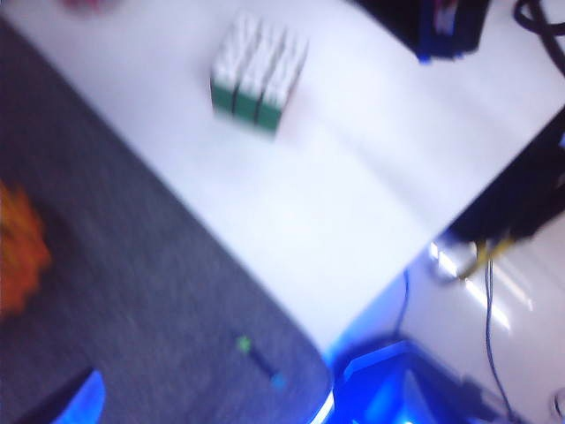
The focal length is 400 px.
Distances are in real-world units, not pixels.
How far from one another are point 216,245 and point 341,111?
6.39 inches

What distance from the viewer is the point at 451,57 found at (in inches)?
6.79

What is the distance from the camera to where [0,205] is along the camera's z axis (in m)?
0.219

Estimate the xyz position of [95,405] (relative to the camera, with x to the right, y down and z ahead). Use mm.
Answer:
(-43, 43, 90)

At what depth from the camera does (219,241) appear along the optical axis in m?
0.294

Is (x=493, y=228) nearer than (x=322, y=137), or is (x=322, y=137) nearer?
(x=322, y=137)

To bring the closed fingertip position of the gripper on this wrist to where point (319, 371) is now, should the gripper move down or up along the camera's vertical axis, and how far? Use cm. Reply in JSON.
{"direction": "down", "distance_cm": 7.0}

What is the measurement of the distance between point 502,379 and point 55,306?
4.235 feet

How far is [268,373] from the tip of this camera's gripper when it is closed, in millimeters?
186

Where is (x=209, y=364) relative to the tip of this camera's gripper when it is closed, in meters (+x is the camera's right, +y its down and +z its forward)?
(-0.044, 0.062, 0.171)

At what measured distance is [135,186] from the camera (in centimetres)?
29.2

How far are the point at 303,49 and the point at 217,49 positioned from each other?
92mm

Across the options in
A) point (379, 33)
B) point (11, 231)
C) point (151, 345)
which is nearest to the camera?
point (11, 231)

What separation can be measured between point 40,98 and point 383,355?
3.392 feet

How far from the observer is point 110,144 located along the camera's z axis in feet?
0.974

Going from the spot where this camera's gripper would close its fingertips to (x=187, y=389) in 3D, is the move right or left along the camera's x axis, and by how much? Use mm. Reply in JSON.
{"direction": "left", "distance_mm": 57}

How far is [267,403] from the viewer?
0.861 ft

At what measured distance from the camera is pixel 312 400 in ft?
0.876

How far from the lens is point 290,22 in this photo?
1.209 feet

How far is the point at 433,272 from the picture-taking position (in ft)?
4.033

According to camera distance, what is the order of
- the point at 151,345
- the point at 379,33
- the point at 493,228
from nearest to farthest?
the point at 151,345 < the point at 379,33 < the point at 493,228

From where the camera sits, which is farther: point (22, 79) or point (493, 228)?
point (493, 228)

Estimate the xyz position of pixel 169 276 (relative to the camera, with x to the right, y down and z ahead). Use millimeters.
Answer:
(-84, 44, 280)

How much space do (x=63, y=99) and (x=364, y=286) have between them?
0.269 m

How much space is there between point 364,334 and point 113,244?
1.007 metres

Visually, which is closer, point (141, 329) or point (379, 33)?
point (141, 329)

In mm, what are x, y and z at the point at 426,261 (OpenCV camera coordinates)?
(420, 147, 1233)
